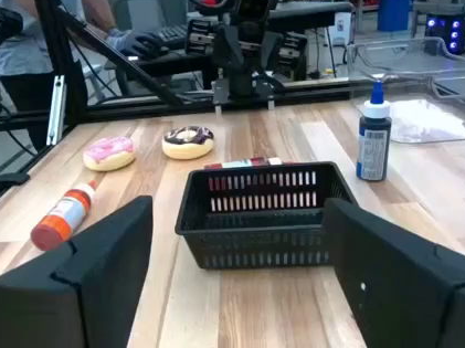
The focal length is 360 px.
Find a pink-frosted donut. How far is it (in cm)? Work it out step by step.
Position in the image: (108, 155)
Endpoints: (83, 156), (132, 152)
Size in the image = sqrt((132 - 83)**2 + (156 - 152)**2) = 49 px
Actual size ~ 7.6 cm
Depth = focal length * actual size / size in the image = 360 * 7.6 / 49 = 55.8 cm
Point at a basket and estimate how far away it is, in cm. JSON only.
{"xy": [251, 214], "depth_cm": 39.4}
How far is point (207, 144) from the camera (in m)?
0.556
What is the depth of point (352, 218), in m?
0.089
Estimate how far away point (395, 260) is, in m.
0.072
